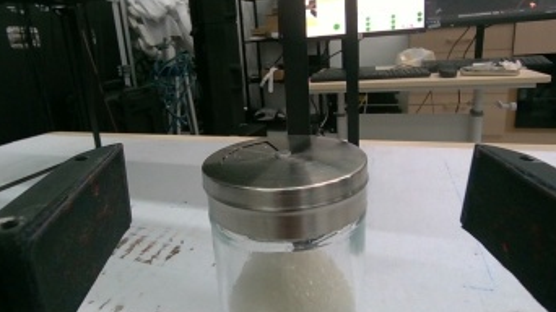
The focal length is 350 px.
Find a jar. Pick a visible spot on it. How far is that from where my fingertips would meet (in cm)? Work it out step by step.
Where the fingertips would meet: at (289, 156), depth ≈ 11.2 cm
Jar: at (286, 181), depth ≈ 8.8 cm
Ahead = object depth − fingertip depth = 8.8 − 11.2 = -2.4 cm
Right of the fingertips ≈ -0.3 cm
Down from the fingertips ≈ 0.5 cm
Total distance = √(ahead² + right² + down²) = √((-2.4)² + (-0.3)² + 0.5²) = 2.5 cm
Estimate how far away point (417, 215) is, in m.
0.27
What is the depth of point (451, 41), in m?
1.99
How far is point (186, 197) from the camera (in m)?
0.33
